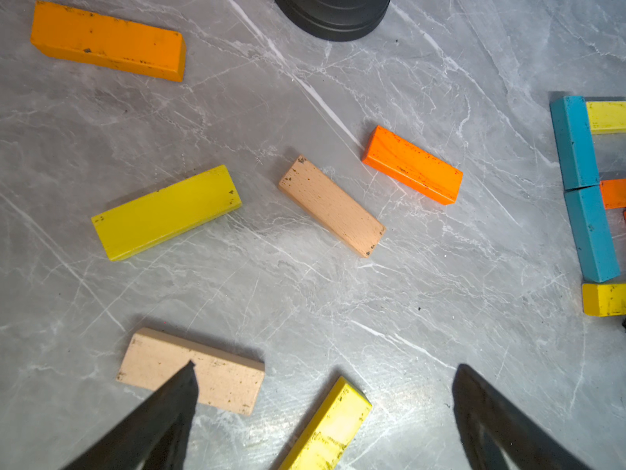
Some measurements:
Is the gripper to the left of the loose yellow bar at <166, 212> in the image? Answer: no
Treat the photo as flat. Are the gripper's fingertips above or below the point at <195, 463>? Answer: above
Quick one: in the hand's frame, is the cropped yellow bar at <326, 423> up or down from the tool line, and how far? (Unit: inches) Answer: down: 4.6
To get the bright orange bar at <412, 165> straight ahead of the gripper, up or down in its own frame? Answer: up
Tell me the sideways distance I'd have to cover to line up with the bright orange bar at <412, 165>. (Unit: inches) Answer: right: 2.9
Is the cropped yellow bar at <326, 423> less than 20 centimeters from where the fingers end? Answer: yes
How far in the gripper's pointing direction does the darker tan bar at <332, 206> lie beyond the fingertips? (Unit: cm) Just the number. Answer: 12.9
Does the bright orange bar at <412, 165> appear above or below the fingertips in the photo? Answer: above
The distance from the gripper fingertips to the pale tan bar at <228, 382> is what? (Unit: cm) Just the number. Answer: 11.7
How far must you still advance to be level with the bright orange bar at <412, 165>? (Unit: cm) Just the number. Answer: 16.2
